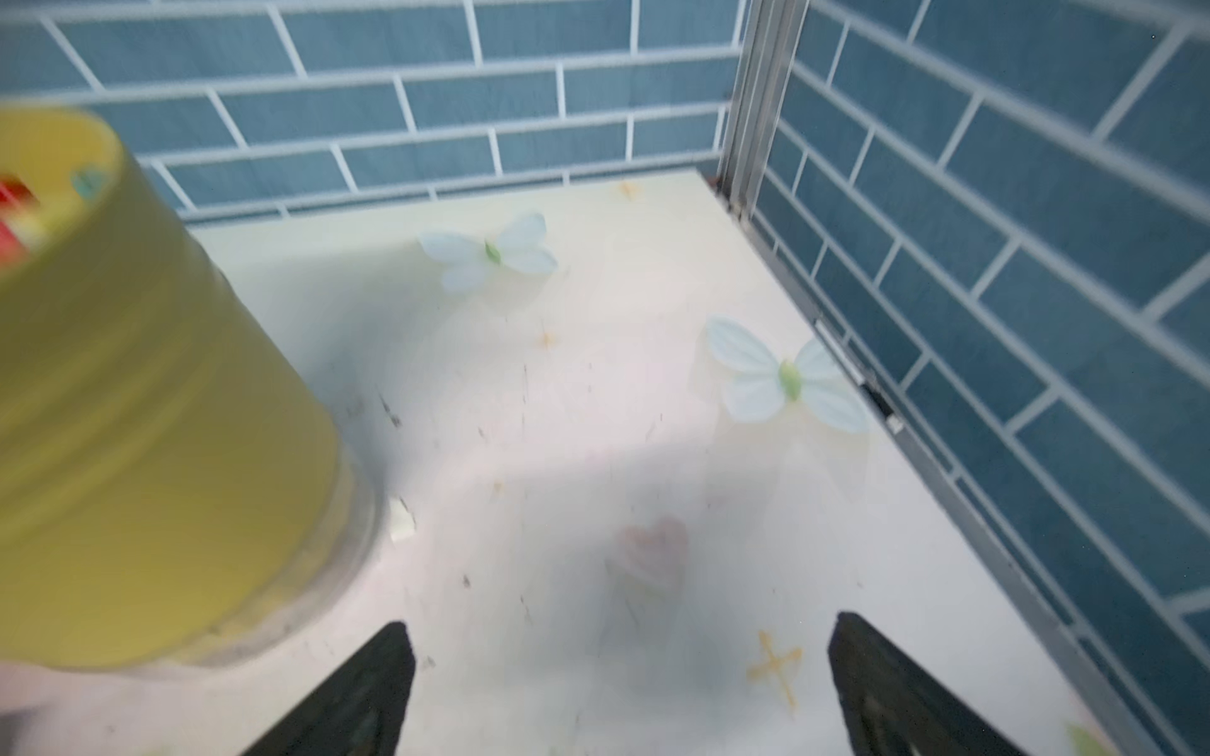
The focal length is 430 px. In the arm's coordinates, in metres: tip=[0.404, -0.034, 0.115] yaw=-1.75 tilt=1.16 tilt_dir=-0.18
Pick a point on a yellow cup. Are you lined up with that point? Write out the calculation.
Yellow cup: pixel (130, 418)
Spot straight below the gripper: (607, 696)
Error right in the image ≈ -0.114 m
Error up in the image ≈ 0.035 m
Image right, in the arm's axes = (cos(yaw), sin(yaw)) = (cos(-1.75), sin(-1.75)) = (-0.178, -0.984)
Image up, in the arm's axes = (-sin(yaw), cos(yaw)) = (0.984, -0.178)
Move = error right × image right + error up × image up = -0.114 × (-0.178, -0.984) + 0.035 × (0.984, -0.178) = (0.055, 0.106) m
Target = tip + move = (0.404, -0.034) + (0.055, 0.106) = (0.459, 0.072) m
Distance to move = √(0.055² + 0.106²) = 0.119 m
Lined up (within 0.02 m)? 0.119 ≥ 0.02, so no
